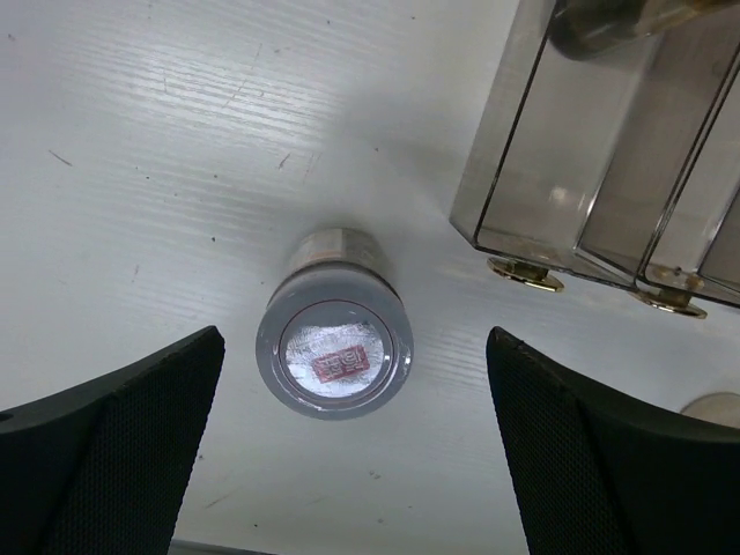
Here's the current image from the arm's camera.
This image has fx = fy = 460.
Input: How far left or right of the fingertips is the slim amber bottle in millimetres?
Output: 105 to the right
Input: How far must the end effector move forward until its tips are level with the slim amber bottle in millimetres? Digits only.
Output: 138
